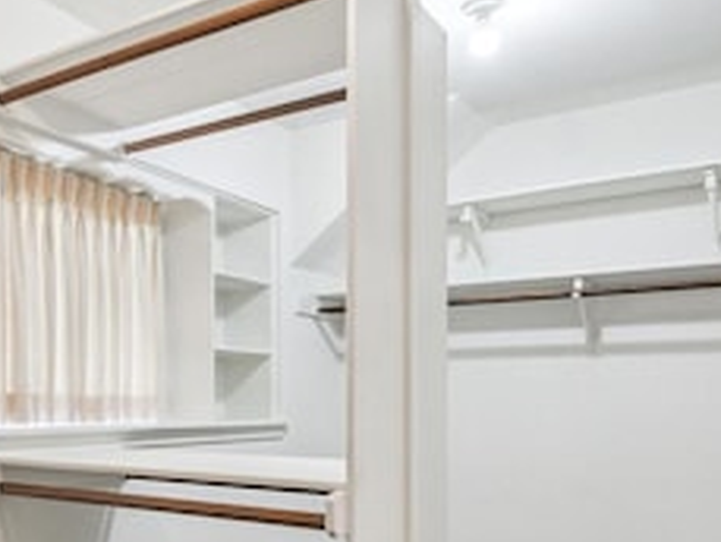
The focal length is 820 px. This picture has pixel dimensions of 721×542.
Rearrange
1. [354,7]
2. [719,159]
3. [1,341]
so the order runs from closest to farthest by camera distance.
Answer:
[354,7] < [1,341] < [719,159]

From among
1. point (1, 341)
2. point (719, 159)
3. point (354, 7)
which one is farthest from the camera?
point (719, 159)

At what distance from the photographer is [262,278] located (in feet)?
13.0

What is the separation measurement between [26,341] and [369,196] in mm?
1273

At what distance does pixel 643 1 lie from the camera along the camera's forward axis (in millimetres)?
3416

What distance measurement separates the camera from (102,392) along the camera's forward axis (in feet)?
9.33

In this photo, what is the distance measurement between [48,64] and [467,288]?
7.79ft

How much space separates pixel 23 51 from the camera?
8.71ft

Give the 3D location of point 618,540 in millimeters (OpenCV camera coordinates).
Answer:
(1060, 1190, 3905)

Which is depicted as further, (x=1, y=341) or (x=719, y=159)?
(x=719, y=159)

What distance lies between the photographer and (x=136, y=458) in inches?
83.0

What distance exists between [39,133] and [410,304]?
4.34 ft

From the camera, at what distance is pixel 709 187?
3893mm

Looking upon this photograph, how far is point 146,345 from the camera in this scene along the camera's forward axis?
10.3 feet

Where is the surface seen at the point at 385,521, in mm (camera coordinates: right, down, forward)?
(51, 562, 1879)

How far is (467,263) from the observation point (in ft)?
14.2

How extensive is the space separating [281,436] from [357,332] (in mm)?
2268

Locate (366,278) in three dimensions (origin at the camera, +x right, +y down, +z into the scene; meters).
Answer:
(0.00, 0.02, 1.85)

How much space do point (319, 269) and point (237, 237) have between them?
591 millimetres

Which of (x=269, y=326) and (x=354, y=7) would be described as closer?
(x=354, y=7)

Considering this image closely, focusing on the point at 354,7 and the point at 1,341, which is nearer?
the point at 354,7

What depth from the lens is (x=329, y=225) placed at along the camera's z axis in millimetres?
4253

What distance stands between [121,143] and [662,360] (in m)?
2.43
